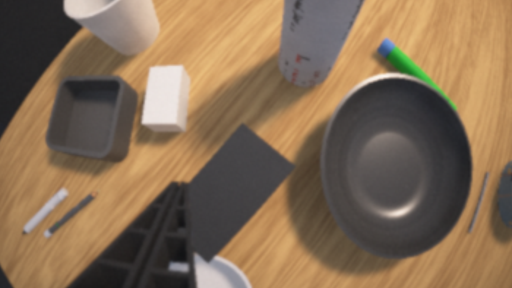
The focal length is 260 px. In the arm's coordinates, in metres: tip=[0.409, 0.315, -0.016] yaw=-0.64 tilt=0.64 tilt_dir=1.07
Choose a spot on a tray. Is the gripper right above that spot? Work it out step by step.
Tray: at (92, 117)
Where the gripper would land if lowered vertically: (187, 187)
Gap right in the picture: about -0.135 m
Gap up in the picture: about 0.065 m
Picture right, in the arm's axes = (cos(yaw), sin(yaw)) = (cos(-0.64), sin(-0.64)) = (0.802, -0.597)
Picture up, in the arm's axes = (-sin(yaw), cos(yaw)) = (0.597, 0.802)
Move = gap right * picture right + gap up * picture up = -0.135 * (0.802, -0.597) + 0.065 * (0.597, 0.802) = (-0.069, 0.133) m
Target = tip + move = (0.409, 0.315) + (-0.069, 0.133) = (0.340, 0.448) m
Distance to move = sqrt((-0.069)^2 + 0.133^2) = 0.150 m
Lined up (within 0.02 m)? 0.150 >= 0.02, so no
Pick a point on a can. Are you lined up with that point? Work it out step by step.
Can: at (321, 5)
Where the gripper would land if lowered vertically: (187, 187)
Gap right in the picture: about 0.077 m
Gap up in the picture: about 0.096 m
Picture right, in the arm's axes = (cos(yaw), sin(yaw)) = (cos(-0.64), sin(-0.64)) = (0.802, -0.597)
Picture up, in the arm's axes = (-sin(yaw), cos(yaw)) = (0.597, 0.802)
Move = gap right * picture right + gap up * picture up = 0.077 * (0.802, -0.597) + 0.096 * (0.597, 0.802) = (0.119, 0.031) m
Target = tip + move = (0.409, 0.315) + (0.119, 0.031) = (0.528, 0.346) m
Distance to move = sqrt(0.119^2 + 0.031^2) = 0.123 m
Lined up (within 0.02 m)? 0.123 >= 0.02, so no
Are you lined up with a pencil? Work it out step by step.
Pencil: at (70, 214)
Where the gripper would land if lowered vertically: (187, 187)
Gap right in the picture: about -0.147 m
Gap up in the picture: about -0.040 m
Picture right, in the arm's axes = (cos(yaw), sin(yaw)) = (cos(-0.64), sin(-0.64)) = (0.802, -0.597)
Picture up, in the arm's axes = (-sin(yaw), cos(yaw)) = (0.597, 0.802)
Move = gap right * picture right + gap up * picture up = -0.147 * (0.802, -0.597) + (-0.040) * (0.597, 0.802) = (-0.142, 0.056) m
Target = tip + move = (0.409, 0.315) + (-0.142, 0.056) = (0.267, 0.371) m
Distance to move = sqrt((-0.142)^2 + 0.056^2) = 0.153 m
Lined up (within 0.02 m)? 0.153 >= 0.02, so no
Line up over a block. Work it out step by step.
Block: at (167, 98)
Where the gripper would land if lowered vertically: (187, 187)
Gap right in the picture: about -0.038 m
Gap up in the picture: about 0.076 m
Picture right, in the arm's axes = (cos(yaw), sin(yaw)) = (cos(-0.64), sin(-0.64)) = (0.802, -0.597)
Picture up, in the arm's axes = (-sin(yaw), cos(yaw)) = (0.597, 0.802)
Move = gap right * picture right + gap up * picture up = -0.038 * (0.802, -0.597) + 0.076 * (0.597, 0.802) = (0.015, 0.084) m
Target = tip + move = (0.409, 0.315) + (0.015, 0.084) = (0.424, 0.399) m
Distance to move = sqrt(0.015^2 + 0.084^2) = 0.085 m
Lined up before moving (within 0.02 m)? 0.085 >= 0.02, so no
